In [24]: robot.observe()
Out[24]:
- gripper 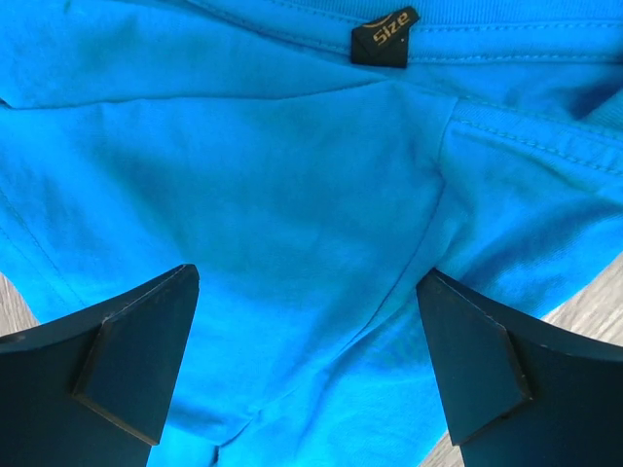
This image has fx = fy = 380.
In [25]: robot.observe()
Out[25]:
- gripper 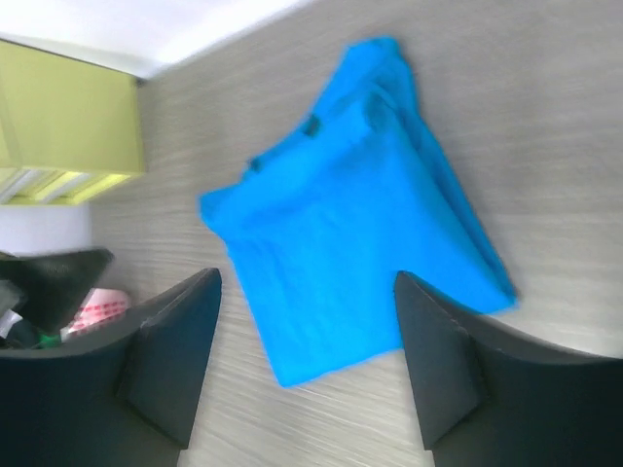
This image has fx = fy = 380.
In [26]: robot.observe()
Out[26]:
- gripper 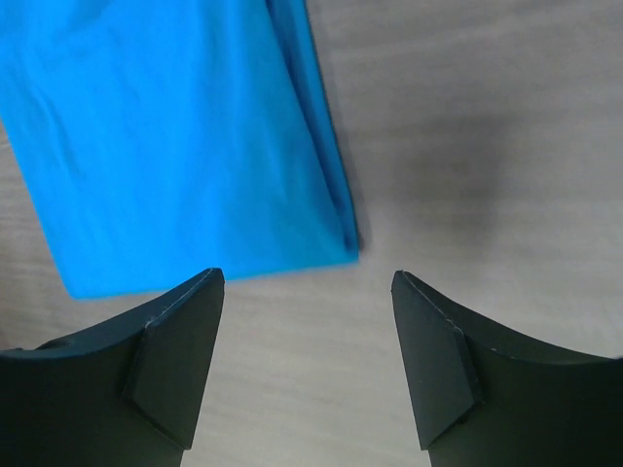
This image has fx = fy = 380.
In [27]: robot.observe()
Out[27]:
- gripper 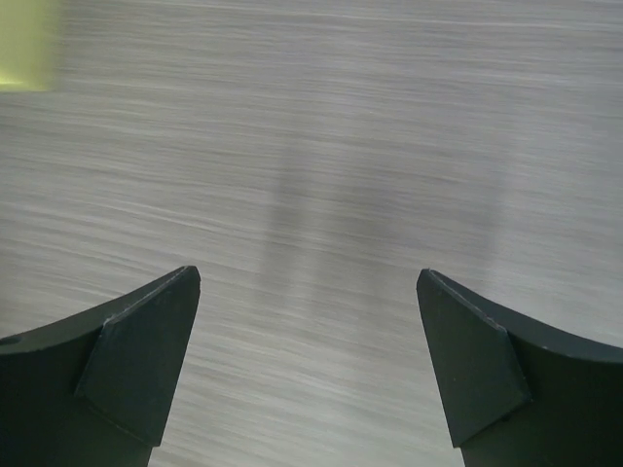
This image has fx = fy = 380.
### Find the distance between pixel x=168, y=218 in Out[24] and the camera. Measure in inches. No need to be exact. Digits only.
6

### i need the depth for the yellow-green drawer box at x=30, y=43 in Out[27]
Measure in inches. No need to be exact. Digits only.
12

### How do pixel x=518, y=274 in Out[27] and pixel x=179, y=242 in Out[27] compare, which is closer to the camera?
pixel x=518, y=274 in Out[27]

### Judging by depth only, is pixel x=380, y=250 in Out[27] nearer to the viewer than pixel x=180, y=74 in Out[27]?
yes

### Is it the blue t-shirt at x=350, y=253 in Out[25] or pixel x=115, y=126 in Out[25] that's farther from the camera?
pixel x=115, y=126 in Out[25]

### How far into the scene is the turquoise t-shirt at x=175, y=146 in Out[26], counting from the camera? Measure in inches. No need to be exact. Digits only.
8

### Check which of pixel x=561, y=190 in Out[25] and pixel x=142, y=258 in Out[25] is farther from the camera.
pixel x=142, y=258 in Out[25]

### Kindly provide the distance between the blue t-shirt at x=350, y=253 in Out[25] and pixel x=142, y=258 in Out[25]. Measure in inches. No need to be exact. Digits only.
16

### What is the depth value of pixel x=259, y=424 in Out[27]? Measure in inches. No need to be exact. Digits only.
10

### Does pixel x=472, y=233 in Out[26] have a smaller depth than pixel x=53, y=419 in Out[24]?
no

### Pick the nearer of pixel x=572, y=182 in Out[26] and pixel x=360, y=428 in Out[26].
pixel x=572, y=182 in Out[26]

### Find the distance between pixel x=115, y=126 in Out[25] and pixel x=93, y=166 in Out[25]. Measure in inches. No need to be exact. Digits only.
3

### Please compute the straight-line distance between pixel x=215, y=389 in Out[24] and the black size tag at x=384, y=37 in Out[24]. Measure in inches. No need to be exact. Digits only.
7

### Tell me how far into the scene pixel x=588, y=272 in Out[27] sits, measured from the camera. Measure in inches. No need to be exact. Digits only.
9

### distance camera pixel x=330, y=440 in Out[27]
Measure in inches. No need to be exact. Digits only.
10

